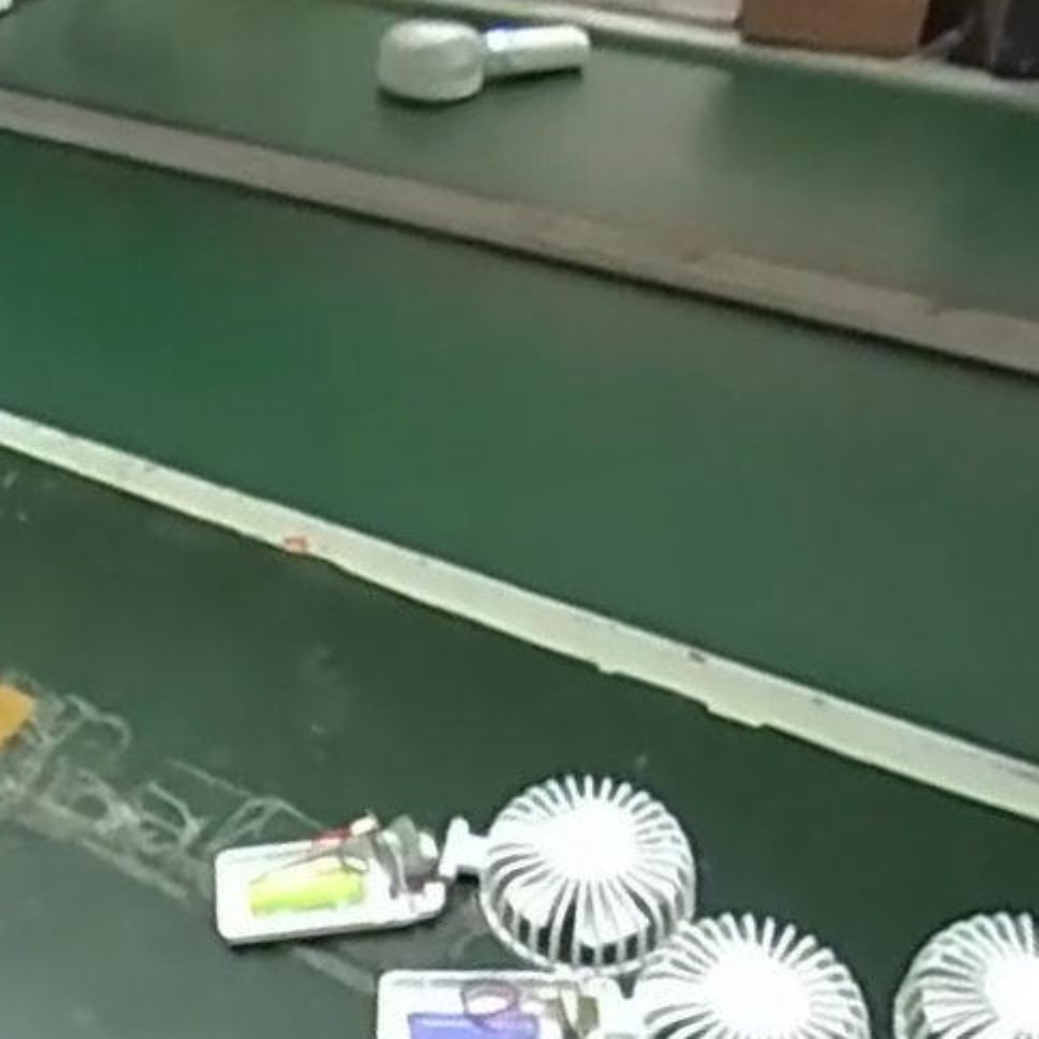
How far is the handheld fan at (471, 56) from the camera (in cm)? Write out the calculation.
Endpoints: (376, 57), (584, 67)
Actual size ≈ 18.0 cm
Apparent size = √((584 - 376)² + (67 - 57)²) = 208 px
Focal length ≈ 1520 px
Depth = focal length × actual size / apparent size = 1520 × 18.0 / 208 = 131.5 cm
